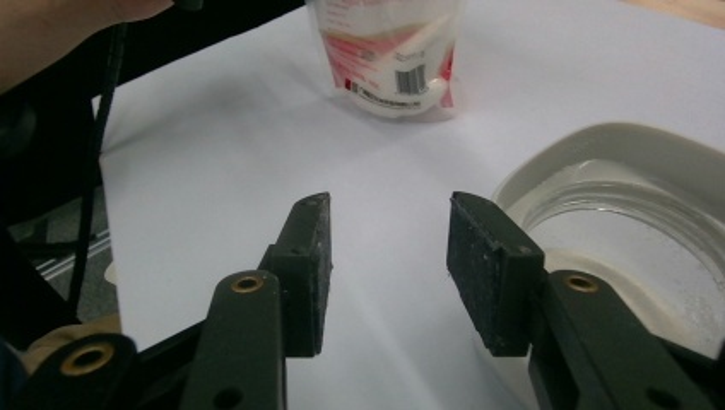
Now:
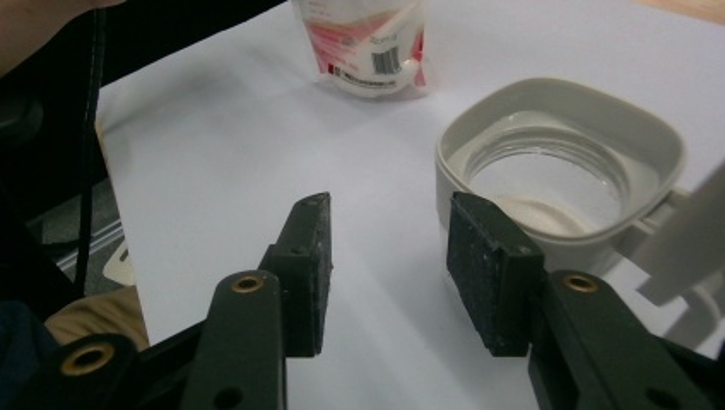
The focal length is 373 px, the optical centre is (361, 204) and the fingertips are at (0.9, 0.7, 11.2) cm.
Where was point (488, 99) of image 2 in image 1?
[552, 147]
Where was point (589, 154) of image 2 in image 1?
[679, 220]
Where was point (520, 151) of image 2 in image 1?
[585, 207]
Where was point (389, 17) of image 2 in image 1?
[415, 31]
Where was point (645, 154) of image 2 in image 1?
out of view
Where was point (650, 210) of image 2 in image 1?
out of view
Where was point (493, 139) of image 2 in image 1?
[555, 193]
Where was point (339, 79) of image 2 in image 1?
[356, 95]
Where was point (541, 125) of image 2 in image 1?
[617, 180]
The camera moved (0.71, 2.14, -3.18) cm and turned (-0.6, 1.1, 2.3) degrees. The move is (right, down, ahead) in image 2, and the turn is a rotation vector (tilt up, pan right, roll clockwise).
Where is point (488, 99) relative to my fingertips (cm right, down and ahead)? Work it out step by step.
Match in image 1: (552, 147)
Lens distortion: small
Corrected for the turn = (552, 147) rotated by (0.6, -1.1, -2.3) degrees = (541, 136)
Parallax in x = 541 − 488 = 53 px
Pixels from centre = 541 − 361 = 180 px
Depth = (focal length × move right − pixels from centre × move ahead) ÷ parallax = (373 × 0.71 − 180 × (-3.18)) ÷ 53 = (264.83 − (-572.4)) ÷ 53 = 837.23 ÷ 53 = 15.8 cm
Right of the camera = (x − centre x) × depth ÷ focal length = (488 − 361) × 15.8 ÷ 373 = 5.4 cm
Down from the camera = (y − centre y) × depth ÷ focal length = (99 − 204) × 15.8 ÷ 373 = -4.4 cm
From the fingertips = (right, down, depth) − fingertips = (5.4, -4.4, 15.8) − (0.9, 0.7, 11.2) = (4.5, -5.1, 4.6) cm
If I closed now, would that point be between the fingertips? no
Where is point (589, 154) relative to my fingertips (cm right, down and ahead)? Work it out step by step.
Match in image 1: (679, 220)
Lens distortion: small
Corrected for the turn = (679, 220) rotated by (0.6, -1.1, -2.3) degrees = (667, 203)
Parallax in x = 667 − 589 = 78 px
Pixels from centre = 667 − 361 = 306 px
Depth = (focal length × move right − pixels from centre × move ahead) ÷ parallax = (373 × 0.71 − 306 × (-3.18)) ÷ 78 = (264.83 − (-973.08)) ÷ 78 = 1237.91 ÷ 78 = 15.9 cm
Right of the camera = (x − centre x) × depth ÷ focal length = (589 − 361) × 15.9 ÷ 373 = 9.7 cm
Down from the camera = (y − centre y) × depth ÷ focal length = (154 − 204) × 15.9 ÷ 373 = -2.1 cm
From the fingertips = (right, down, depth) − fingertips = (9.7, -2.1, 15.9) − (0.9, 0.7, 11.2) = (8.8, -2.8, 4.7) cm
If I closed now, would that point be between the fingertips? no
